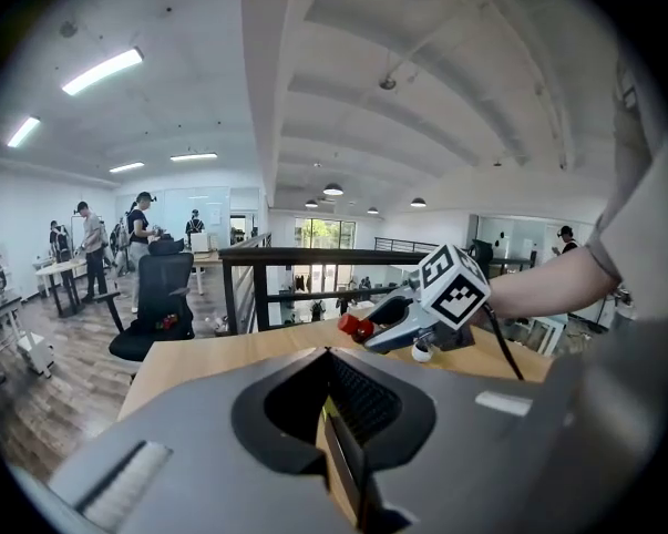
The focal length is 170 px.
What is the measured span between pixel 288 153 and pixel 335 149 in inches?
57.27

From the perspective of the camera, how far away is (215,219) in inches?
169.50

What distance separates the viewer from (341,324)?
274 millimetres

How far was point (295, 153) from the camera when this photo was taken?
14.911 feet

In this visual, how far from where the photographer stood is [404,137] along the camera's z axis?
3608 millimetres

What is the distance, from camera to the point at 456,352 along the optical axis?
0.478 m

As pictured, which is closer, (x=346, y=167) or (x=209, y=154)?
(x=209, y=154)

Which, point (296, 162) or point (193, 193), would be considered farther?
point (296, 162)

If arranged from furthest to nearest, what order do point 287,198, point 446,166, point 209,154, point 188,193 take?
point 287,198 > point 446,166 > point 188,193 > point 209,154

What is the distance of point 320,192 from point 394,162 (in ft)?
11.637

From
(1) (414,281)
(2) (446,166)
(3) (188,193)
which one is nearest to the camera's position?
(1) (414,281)

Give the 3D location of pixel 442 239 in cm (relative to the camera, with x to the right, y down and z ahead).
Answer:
(432.7, -109.1, 597.3)

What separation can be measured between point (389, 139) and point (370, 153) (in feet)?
2.609

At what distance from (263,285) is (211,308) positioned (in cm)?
212.5

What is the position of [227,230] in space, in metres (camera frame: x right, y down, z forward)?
(-3.243, -1.113, 4.535)

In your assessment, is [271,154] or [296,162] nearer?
[271,154]

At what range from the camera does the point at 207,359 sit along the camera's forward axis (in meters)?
0.369

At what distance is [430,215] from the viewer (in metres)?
6.395

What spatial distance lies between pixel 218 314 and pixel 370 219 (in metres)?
7.813

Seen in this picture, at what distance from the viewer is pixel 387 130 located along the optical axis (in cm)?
339.3

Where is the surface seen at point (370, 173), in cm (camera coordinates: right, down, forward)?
(137.0, -349.7, 570.4)

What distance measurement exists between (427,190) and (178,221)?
9.052 m

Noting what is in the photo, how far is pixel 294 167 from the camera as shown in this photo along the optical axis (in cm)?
542.0
